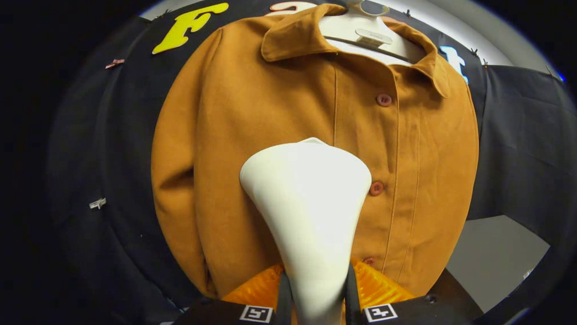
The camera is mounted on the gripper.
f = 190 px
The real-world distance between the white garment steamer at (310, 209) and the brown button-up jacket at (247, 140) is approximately 8.4 centimetres.
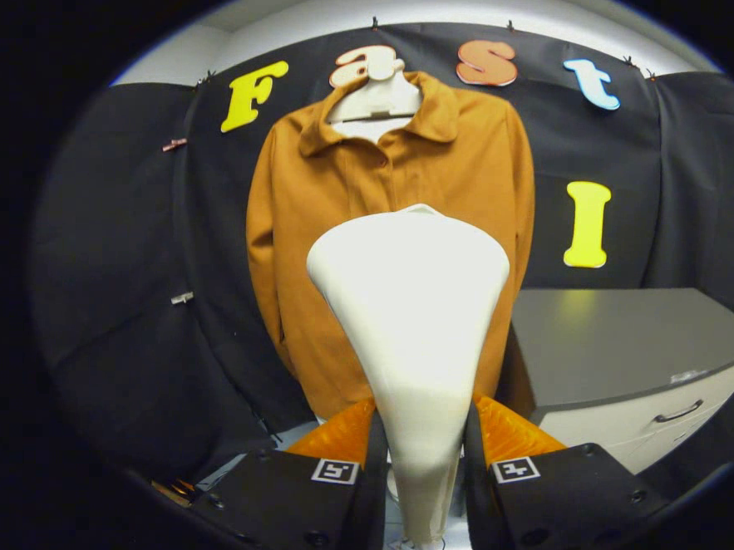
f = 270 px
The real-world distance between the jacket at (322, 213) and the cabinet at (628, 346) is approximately 46.3 centimetres.
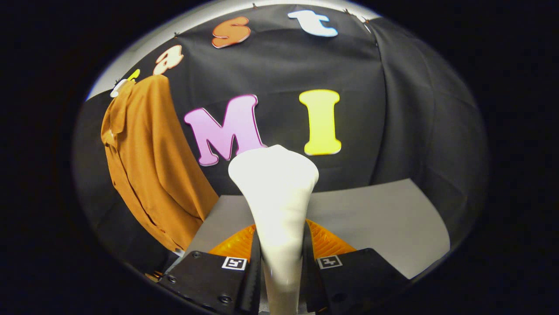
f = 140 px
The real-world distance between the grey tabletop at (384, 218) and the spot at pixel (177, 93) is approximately 93.3 centimetres.
